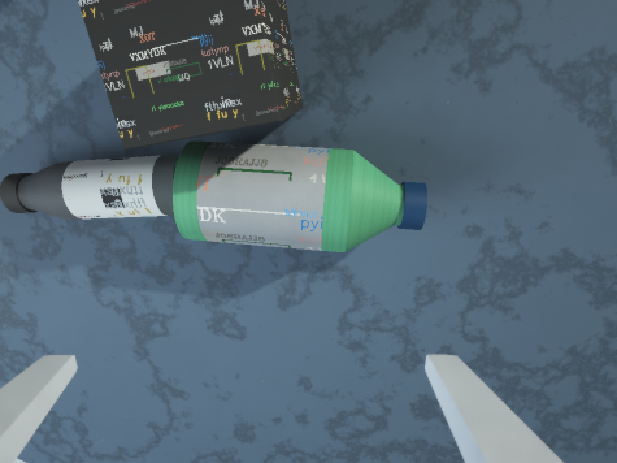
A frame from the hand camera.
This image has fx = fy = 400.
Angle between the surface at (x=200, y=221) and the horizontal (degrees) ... 19
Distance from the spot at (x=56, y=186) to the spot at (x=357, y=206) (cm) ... 21
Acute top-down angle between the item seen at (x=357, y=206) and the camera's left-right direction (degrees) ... 3
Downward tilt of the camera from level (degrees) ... 69
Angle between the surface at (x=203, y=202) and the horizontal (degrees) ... 5
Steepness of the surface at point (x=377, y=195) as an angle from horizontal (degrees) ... 43
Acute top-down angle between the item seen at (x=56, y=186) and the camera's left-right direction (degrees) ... 4
